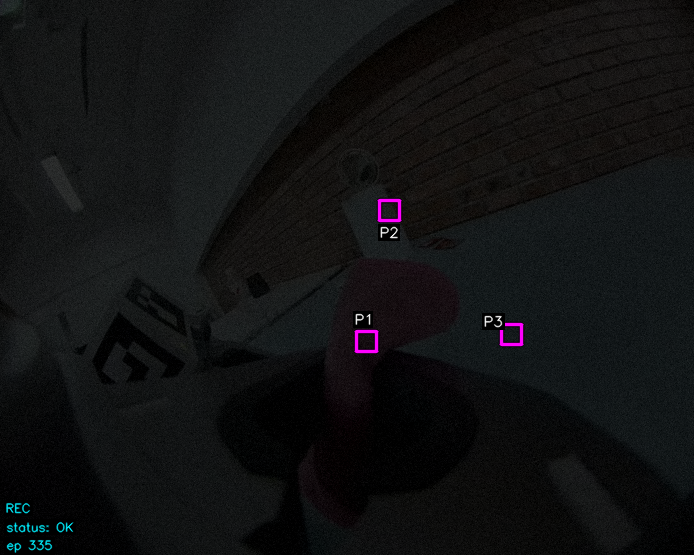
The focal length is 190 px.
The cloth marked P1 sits 0.09m from the camera.
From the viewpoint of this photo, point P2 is 0.48m away.
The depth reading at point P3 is 0.13m.
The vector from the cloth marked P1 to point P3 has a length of 0.14m.
